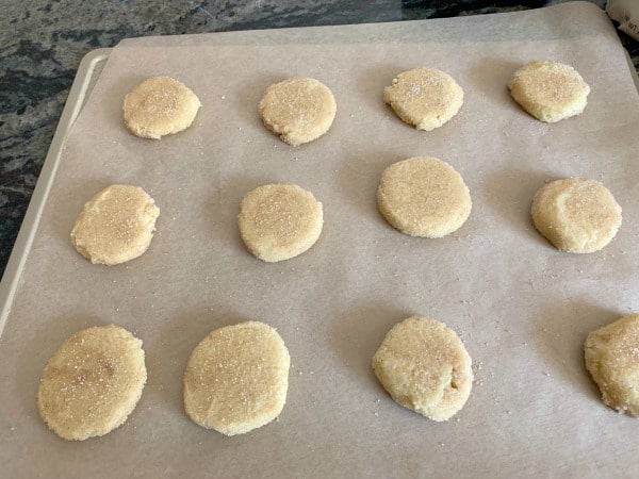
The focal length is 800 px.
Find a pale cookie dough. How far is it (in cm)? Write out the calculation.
Pixel: (92, 382)
Opposite edges: (53, 431), (130, 333)
Size in pixels = sqrt((130 - 53)^2 + (431 - 333)^2) = 125 px
Real size: about 6.5 cm
Depth = focal length * real size / size in pixels = 800 * 6.5 / 125 = 41.6 cm
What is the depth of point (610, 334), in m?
0.42
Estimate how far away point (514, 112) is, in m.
0.51
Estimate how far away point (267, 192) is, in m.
0.47
